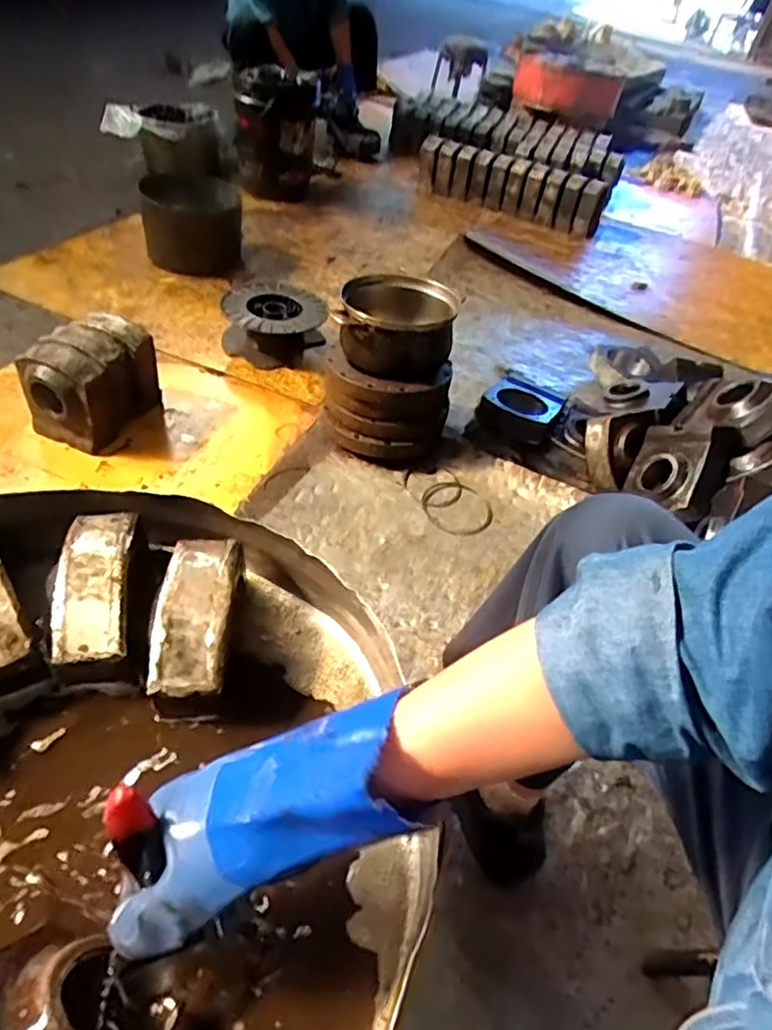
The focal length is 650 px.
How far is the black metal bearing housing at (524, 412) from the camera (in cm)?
118.2
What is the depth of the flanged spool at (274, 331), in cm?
136.4
